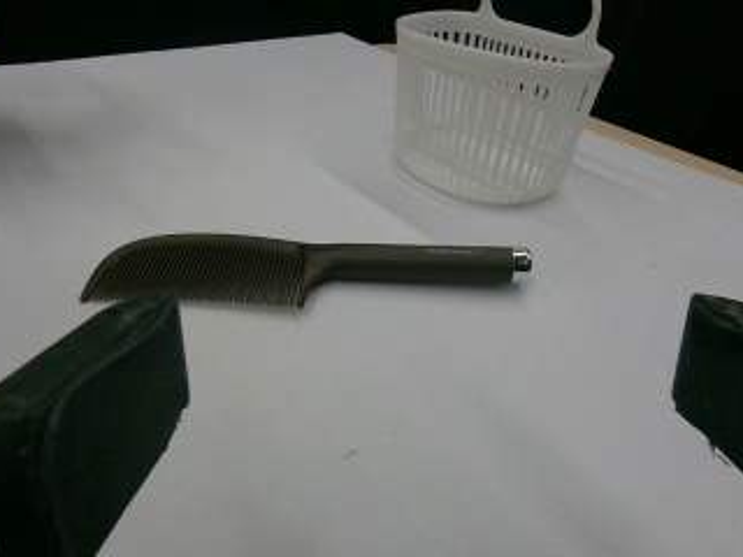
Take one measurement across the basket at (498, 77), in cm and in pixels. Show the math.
True size ≈ 12.2 cm
Opposite edges: (398, 102), (590, 102)
Apparent size = 590 - 398 = 192 px
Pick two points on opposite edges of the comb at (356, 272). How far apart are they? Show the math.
True size ≈ 20.8 cm
Opposite edges: (99, 266), (512, 276)
Apparent size = sqrt((512 - 99)^2 + (276 - 266)^2) = 413 px
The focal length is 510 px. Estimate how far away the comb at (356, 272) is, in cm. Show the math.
Distance from the camera = focal length * true size / apparent size = 510 * 20.8 / 413 = 25.7 cm
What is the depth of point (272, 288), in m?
0.243
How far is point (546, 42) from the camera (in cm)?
34.5
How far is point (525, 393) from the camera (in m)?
0.214
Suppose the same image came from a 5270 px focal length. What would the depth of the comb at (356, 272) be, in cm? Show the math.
Distance from the camera = focal length * true size / apparent size = 5270 * 20.8 / 413 = 265.4 cm
